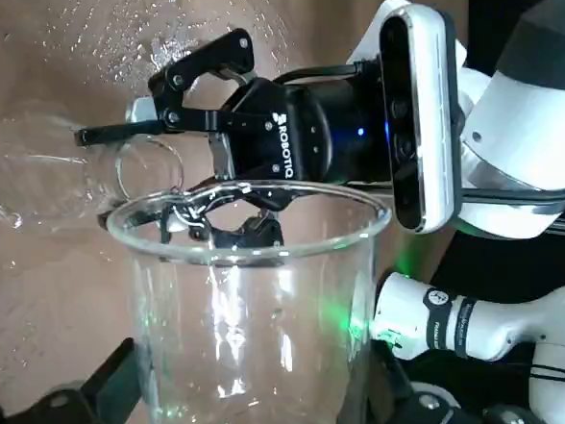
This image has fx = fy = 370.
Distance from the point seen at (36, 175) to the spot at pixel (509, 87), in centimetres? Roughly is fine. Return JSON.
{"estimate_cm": 34}
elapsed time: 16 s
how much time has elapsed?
16 seconds
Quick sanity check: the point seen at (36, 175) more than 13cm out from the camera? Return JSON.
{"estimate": true}
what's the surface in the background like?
it's a plain brownish surface with wet-looking splashes and droplets on it.
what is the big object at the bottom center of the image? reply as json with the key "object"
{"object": "clear glass beaker"}
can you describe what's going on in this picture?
a large clear glass container sits in the foreground, with a black robotic gripper behind it holding another piece of clear glassware. white robot arm parts are on the right, and there's some green light shining on the glass and the arm. the brownish surface behind looks splashed with liquid.
